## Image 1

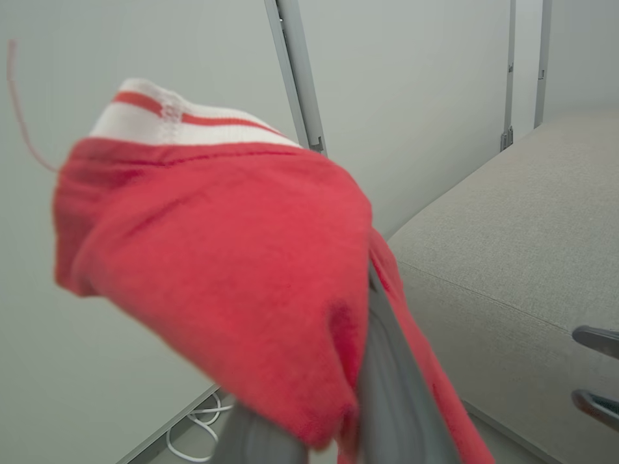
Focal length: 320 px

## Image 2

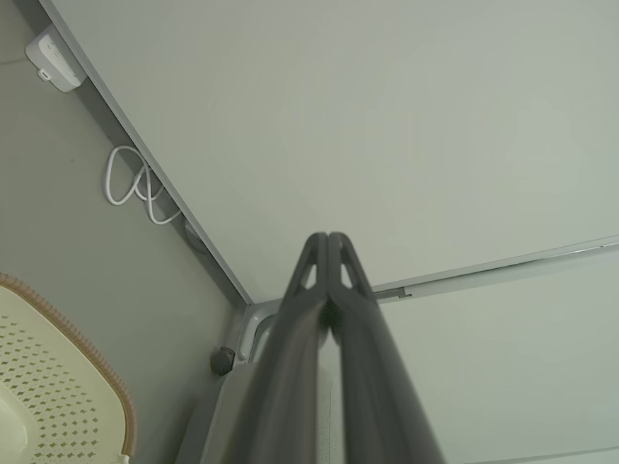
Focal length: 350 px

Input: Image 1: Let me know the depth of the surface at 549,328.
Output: 363 mm
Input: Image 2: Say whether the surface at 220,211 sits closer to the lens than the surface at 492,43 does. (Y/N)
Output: N
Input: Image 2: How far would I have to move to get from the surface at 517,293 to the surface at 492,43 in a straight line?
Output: 624 mm
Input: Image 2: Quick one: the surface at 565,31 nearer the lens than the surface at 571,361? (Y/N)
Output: Y
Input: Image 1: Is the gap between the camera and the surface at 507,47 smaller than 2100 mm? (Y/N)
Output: Y
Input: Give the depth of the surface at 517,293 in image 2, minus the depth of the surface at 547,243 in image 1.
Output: 418 mm
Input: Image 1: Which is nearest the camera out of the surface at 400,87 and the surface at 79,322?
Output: the surface at 79,322
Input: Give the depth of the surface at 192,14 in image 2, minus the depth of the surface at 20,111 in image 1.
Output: 116 mm
